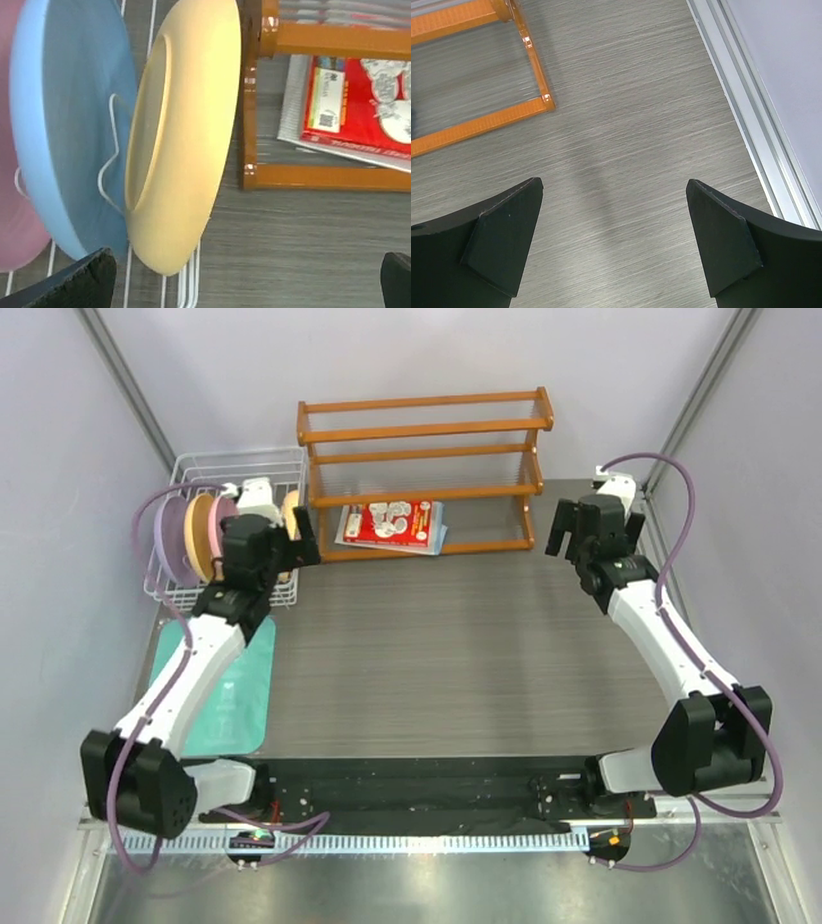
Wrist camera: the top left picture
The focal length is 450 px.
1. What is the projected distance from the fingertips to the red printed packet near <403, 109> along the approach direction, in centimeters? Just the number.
25.6
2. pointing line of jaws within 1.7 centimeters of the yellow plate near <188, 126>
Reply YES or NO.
NO.
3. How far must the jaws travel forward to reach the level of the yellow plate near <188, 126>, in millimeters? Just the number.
97
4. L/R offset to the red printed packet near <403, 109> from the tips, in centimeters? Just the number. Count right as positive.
13.9
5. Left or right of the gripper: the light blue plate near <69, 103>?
left
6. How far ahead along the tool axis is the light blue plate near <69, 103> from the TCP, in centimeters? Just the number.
16.0
